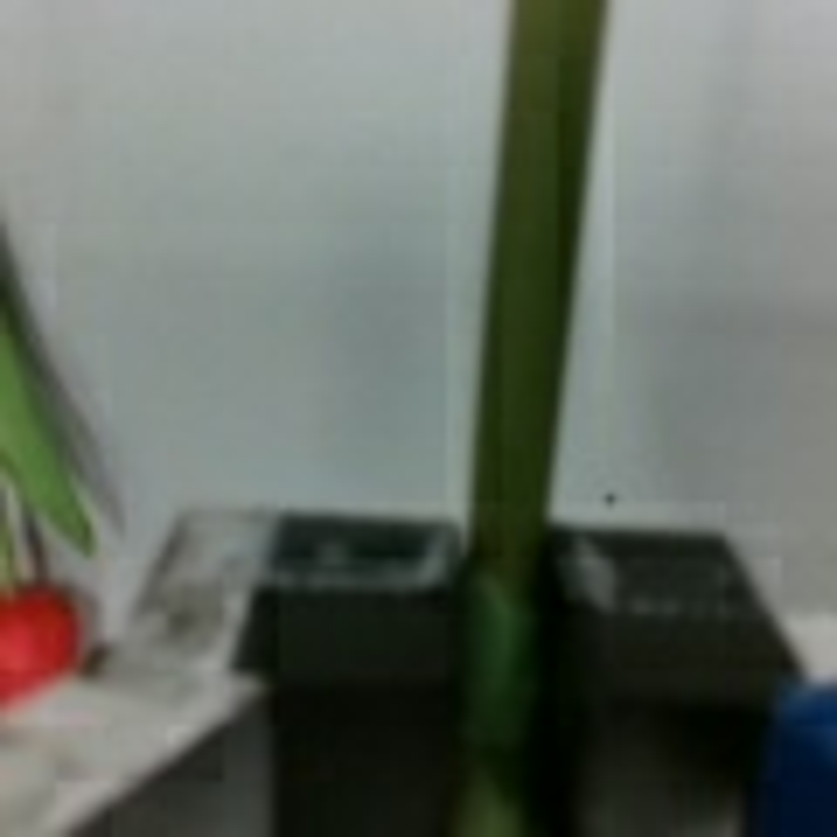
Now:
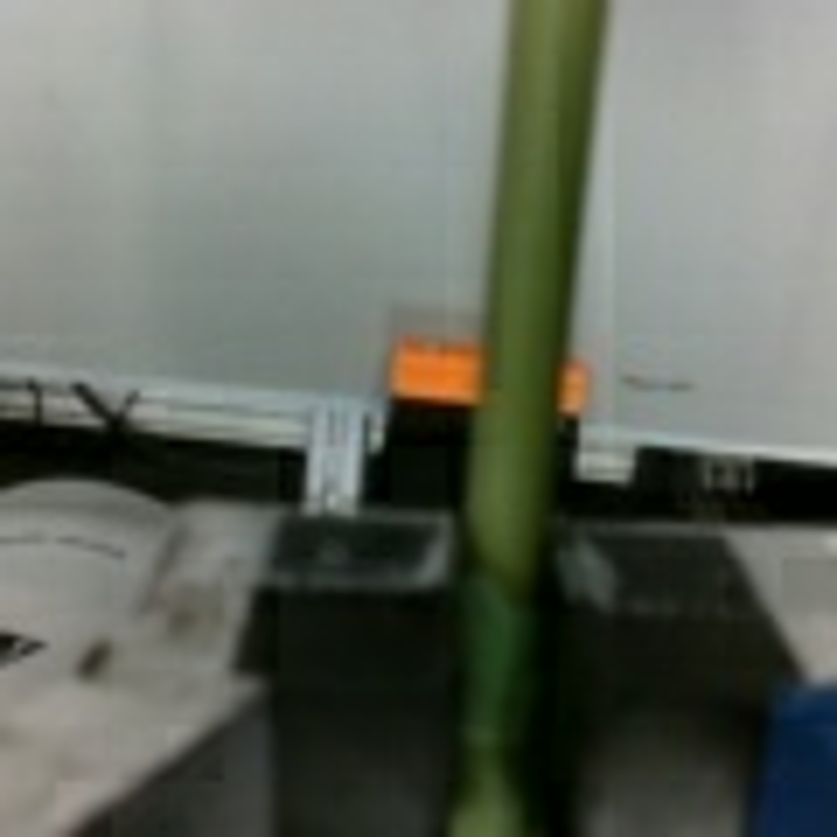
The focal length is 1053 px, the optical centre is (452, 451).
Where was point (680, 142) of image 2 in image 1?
out of view
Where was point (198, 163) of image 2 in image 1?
out of view
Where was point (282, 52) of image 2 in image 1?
out of view
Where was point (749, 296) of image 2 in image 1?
out of view
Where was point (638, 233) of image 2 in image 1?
out of view
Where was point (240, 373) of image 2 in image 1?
out of view
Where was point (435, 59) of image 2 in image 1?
out of view
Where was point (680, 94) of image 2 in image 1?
out of view
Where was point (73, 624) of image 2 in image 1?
out of view
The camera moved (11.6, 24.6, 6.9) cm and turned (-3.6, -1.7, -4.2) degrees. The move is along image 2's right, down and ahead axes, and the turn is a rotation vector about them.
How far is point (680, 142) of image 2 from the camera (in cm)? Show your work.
In image 1: out of view, so can't triangulate
Depth ≈ 30.1 cm
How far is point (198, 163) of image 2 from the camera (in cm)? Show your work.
In image 1: out of view, so can't triangulate
Depth ≈ 30.8 cm
